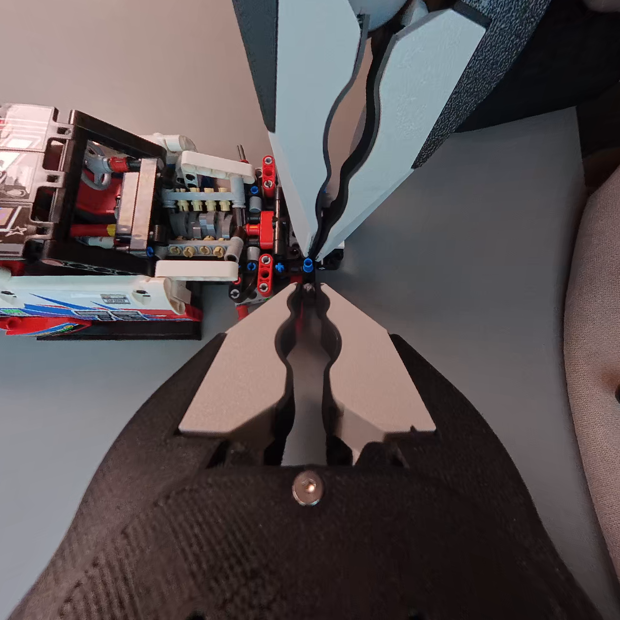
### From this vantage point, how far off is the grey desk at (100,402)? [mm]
158 mm

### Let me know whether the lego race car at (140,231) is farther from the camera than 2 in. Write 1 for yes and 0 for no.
1

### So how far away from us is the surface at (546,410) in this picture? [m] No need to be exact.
0.16 m

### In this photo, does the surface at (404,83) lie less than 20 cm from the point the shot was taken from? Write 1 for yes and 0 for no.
1

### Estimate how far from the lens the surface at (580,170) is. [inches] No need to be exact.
7 in

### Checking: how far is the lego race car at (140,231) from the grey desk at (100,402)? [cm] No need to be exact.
11 cm

